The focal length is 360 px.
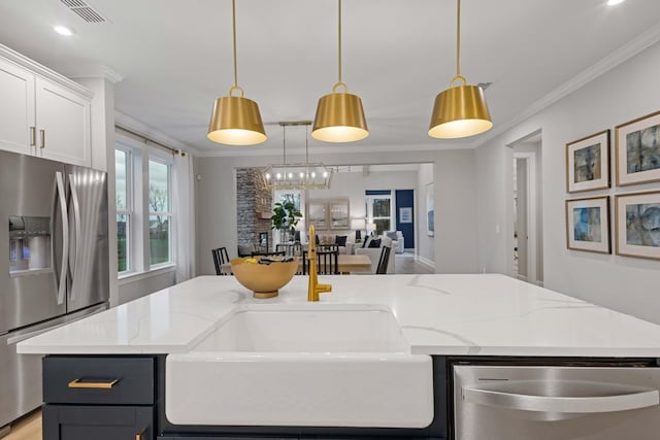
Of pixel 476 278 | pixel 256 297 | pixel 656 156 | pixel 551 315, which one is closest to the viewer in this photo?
pixel 551 315

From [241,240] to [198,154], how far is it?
6.58 feet

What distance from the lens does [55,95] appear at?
258cm

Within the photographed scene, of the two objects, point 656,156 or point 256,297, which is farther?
point 656,156

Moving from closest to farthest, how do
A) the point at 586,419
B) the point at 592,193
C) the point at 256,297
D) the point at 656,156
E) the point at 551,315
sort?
the point at 586,419 → the point at 551,315 → the point at 256,297 → the point at 656,156 → the point at 592,193

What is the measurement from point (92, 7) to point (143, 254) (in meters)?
3.12

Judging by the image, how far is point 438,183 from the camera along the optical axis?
20.3 feet

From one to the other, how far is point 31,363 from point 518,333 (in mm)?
2754

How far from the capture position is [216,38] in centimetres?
255

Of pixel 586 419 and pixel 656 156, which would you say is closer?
pixel 586 419

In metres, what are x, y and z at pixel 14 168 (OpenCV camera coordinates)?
(-1.85, -0.30, 2.12)

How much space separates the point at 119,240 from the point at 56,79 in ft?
7.50

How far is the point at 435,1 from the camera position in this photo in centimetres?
216

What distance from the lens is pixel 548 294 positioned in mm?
1597

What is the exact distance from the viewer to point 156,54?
279cm

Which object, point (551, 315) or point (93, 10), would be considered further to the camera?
point (93, 10)

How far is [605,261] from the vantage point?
3.06m

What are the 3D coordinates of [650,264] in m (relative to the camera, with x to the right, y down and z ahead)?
(2.32, 0.32, 2.61)

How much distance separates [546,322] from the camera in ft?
3.80

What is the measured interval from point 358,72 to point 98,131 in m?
2.22

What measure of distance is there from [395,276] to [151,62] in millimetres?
2571

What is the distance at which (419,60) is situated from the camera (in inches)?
117

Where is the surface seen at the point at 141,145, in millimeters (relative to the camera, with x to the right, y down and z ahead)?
(-2388, -942, 4586)
